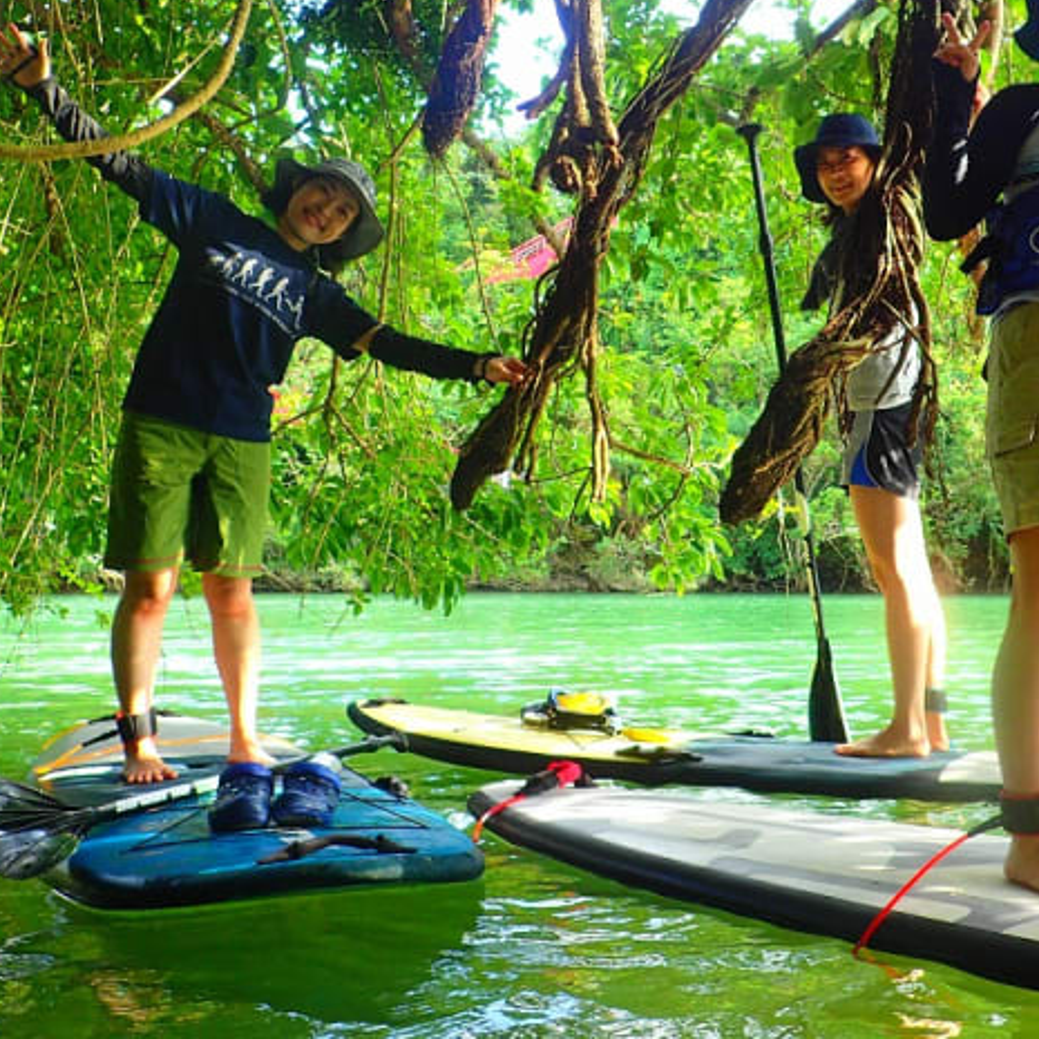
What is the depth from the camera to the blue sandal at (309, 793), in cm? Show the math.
Edge pixels: (310, 757), (309, 828)
Actual size across the line of sight ≈ 13.5 cm
Apparent size = √((310 - 309)² + (828 - 757)²) = 71 px
Focal length ≈ 1500 px
Depth = focal length × actual size / apparent size = 1500 × 13.5 / 71 = 285.2 cm
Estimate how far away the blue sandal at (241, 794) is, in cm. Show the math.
Edge pixels: (239, 762), (239, 832)
Actual size across the line of sight ≈ 13.1 cm
Apparent size = 832 - 762 = 70 px
Depth = focal length × actual size / apparent size = 1500 × 13.1 / 70 = 280.7 cm
